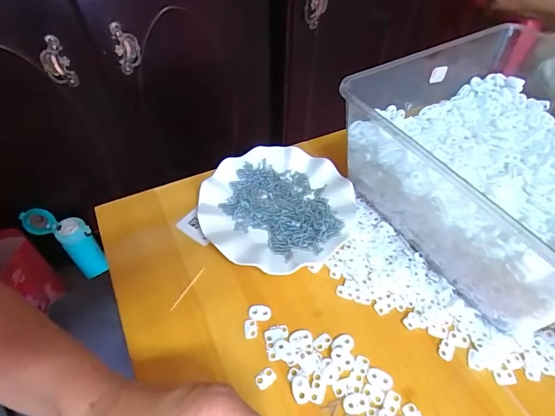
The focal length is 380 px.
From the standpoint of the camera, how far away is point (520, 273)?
305 millimetres

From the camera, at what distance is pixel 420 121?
48.9 cm

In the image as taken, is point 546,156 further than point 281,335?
Yes

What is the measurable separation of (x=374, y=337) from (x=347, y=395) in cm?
6.2

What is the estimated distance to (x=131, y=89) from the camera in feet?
2.267

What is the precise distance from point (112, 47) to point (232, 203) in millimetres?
389

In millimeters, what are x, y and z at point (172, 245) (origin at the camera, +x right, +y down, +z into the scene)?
(-121, 43, 434)

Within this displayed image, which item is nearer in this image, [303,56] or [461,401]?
[461,401]

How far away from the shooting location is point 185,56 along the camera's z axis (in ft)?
2.239

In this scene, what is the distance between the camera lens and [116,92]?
2.259ft

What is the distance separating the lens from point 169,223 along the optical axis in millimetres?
452

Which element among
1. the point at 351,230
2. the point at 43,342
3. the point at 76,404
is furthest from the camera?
the point at 351,230

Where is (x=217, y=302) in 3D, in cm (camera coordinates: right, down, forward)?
(-6.1, 9.8, 38.8)

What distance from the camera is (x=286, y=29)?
0.739 metres

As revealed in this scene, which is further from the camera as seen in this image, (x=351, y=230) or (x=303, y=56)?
(x=303, y=56)

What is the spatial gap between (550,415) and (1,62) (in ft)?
2.695

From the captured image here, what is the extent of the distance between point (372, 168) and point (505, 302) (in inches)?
7.26

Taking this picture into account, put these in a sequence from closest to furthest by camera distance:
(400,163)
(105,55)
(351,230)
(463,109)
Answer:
1. (400,163)
2. (351,230)
3. (463,109)
4. (105,55)

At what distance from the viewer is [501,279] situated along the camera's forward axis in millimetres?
326

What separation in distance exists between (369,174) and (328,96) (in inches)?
19.35

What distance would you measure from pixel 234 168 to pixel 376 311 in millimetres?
244

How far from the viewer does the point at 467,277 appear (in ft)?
1.218

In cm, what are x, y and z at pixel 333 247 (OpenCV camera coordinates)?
(6.2, 4.3, 41.2)
